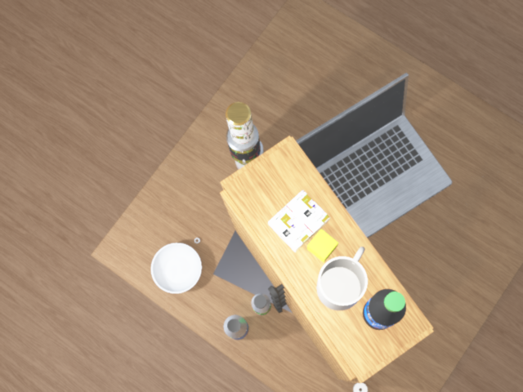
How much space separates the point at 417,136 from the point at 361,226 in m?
0.27

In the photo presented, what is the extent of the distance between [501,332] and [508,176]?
821 mm

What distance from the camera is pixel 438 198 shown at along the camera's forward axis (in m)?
1.83

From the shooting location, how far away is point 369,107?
1722 millimetres

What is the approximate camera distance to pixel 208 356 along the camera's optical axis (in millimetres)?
2484

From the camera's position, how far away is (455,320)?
1760 millimetres

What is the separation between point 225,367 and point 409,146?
3.463 feet

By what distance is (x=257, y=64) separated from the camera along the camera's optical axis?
6.363 ft

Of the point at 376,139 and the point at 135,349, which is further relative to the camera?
the point at 135,349

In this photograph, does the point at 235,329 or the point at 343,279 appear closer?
the point at 343,279

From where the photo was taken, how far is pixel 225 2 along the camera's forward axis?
2.79 meters

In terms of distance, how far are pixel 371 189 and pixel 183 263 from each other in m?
0.50

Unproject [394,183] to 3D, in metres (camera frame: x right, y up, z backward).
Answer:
(0.331, 0.032, -1.834)

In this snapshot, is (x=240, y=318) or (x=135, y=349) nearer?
(x=240, y=318)

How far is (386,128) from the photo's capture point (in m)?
1.87

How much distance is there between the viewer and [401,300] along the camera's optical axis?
3.692 feet

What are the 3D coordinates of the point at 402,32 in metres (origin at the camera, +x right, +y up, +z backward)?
(0.523, 0.608, -2.730)
